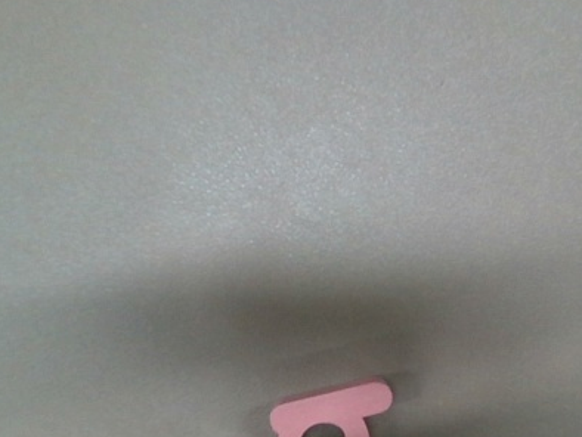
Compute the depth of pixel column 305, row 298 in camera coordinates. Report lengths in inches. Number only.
6.1
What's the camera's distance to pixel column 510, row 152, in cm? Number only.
15.4
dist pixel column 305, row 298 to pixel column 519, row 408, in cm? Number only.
6.8
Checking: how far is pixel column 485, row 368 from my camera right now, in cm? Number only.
15.2
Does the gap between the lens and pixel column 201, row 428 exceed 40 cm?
No.
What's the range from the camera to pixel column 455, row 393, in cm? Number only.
15.2
